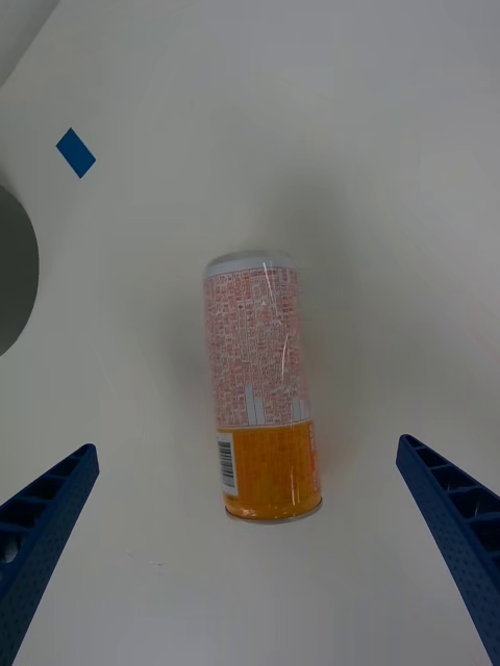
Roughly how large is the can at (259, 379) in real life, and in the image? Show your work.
Actual size ≈ 12.9 cm
Endpoints: (245, 253), (275, 520)
Size in pixels = √((275 − 245)² + (520 − 253)²) = 269 px
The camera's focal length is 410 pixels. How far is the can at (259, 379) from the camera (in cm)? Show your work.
Distance = focal length × actual size ÷ size in pixels = 410 × 12.9 ÷ 269 = 19.7 cm
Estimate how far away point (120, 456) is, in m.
0.280
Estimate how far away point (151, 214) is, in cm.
27.7
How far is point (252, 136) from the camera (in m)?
0.254
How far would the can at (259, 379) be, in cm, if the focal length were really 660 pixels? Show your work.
Distance = focal length × actual size ÷ size in pixels = 660 × 12.9 ÷ 269 = 31.7 cm
